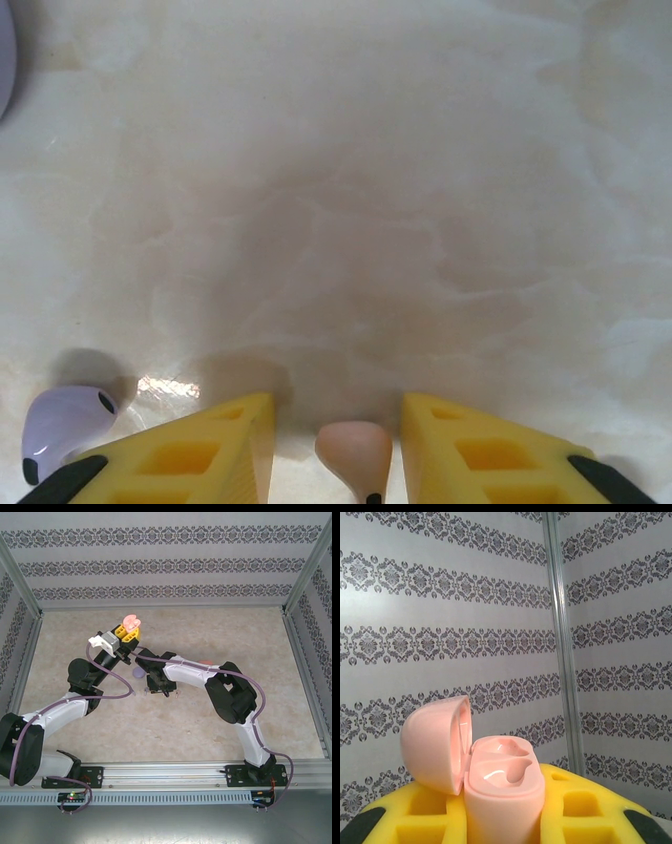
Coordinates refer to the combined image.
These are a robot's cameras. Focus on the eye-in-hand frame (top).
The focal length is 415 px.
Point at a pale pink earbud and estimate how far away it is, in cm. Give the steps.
Location: (354, 449)
Edge pixels: (318, 456), (390, 466)
Size in pixels = √((390 - 318)² + (466 - 456)²) = 73 px
Real size ≈ 1.6 cm
Distance = focal length × real size / size in pixels = 415 × 1.6 / 73 = 9.1 cm
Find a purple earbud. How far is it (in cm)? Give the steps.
Location: (61, 422)
Edge pixels: (36, 397), (76, 449)
Size in pixels = √((76 - 36)² + (449 - 397)²) = 66 px
Real size ≈ 1.4 cm
Distance = focal length × real size / size in pixels = 415 × 1.4 / 66 = 8.8 cm
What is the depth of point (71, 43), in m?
0.077
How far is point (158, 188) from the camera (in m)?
0.083
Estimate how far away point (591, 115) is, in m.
0.079
